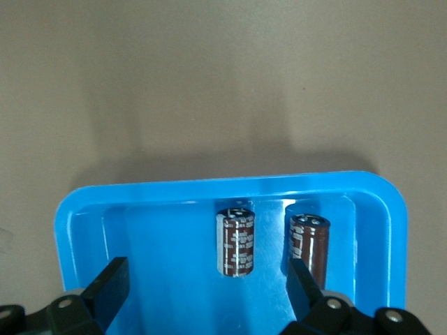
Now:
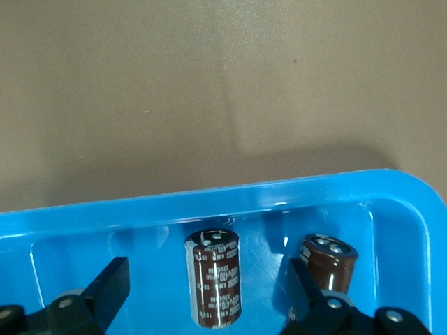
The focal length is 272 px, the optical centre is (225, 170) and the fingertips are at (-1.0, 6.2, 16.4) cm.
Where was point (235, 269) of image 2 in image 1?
[251, 236]
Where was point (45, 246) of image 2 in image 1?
[113, 212]
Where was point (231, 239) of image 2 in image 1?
[250, 215]
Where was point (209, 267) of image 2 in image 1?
[233, 232]
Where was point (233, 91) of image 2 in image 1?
[257, 108]
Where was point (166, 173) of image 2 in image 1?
[204, 164]
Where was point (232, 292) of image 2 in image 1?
[248, 252]
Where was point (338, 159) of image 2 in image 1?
[332, 162]
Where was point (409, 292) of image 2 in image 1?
[376, 259]
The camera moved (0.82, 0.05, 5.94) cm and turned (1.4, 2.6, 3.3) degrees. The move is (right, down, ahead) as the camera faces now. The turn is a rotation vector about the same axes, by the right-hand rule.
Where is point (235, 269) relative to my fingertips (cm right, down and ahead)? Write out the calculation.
Match in image 1: (251, 236)
Lens distortion: small
With the camera's turn undone = (251, 236) rotated by (-1.4, -2.6, -3.3) degrees = (243, 242)
Disparity in y = 242 - 269 = -27 px
Pixels from centre = 242 - 170 = 72 px
Depth = (focal length × move down - pixels from centre × move ahead) / disparity = (272 × 0.05 - 72 × 5.94) / (-27) = (13.6 - 427.68) / (-27) = -414.08 / (-27) = 15.3 cm
Right of the camera = (x - centre x) × depth / focal length = (235 - 225) × 15.3 / 272 = 0.6 cm
Down from the camera = (y - centre y) × depth / focal length = (269 - 170) × 15.3 / 272 = 5.6 cm
Offset = (right, down, depth) - fingertips = (0.6, 5.6, 15.3) - (-1.0, 6.2, 16.4) = (1.6, -0.6, -1.1) cm
Is that point where the fingertips would close? yes
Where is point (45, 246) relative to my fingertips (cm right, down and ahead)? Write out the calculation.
Match in image 1: (113, 212)
Lens distortion: small
With the camera's turn undone = (113, 212) rotated by (-1.4, -2.6, -3.3) degrees = (101, 227)
Disparity in x = 101 - 45 = 56 px
Pixels from centre = 101 - 225 = -124 px
Depth = (focal length × move right - pixels from centre × move ahead) / disparity = (272 × 0.82 - (-124) × 5.94) / 56 = (223.04 - (-736.56)) / 56 = 959.6 / 56 = 17.1 cm
Right of the camera ≈ -11.5 cm
Down from the camera ≈ 4.8 cm
Offset = (right, down, depth) - fingertips = (-11.5, 4.8, 17.1) - (-1.0, 6.2, 16.4) = (-10.5, -1.4, 0.7) cm
Is that point where the fingertips would close? no
